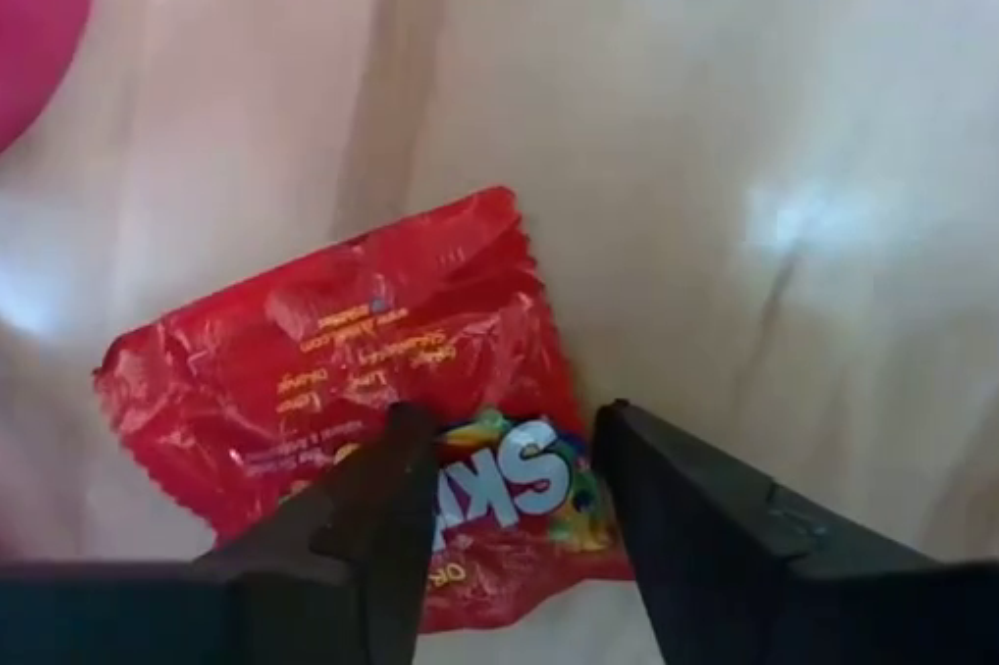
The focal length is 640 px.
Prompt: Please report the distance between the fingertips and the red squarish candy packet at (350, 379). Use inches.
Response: Approximately 1.2 inches

